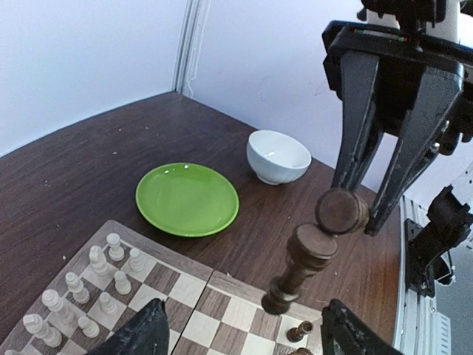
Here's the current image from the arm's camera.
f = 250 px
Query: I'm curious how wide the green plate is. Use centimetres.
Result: 14.8cm, roughly.
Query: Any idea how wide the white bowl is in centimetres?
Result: The white bowl: about 10.6cm.
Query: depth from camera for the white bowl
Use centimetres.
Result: I'd estimate 39.7cm.
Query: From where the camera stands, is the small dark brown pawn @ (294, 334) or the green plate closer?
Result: The closer one is the small dark brown pawn.
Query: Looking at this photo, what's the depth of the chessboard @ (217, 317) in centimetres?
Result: The camera is 22.2cm from the chessboard @ (217, 317).
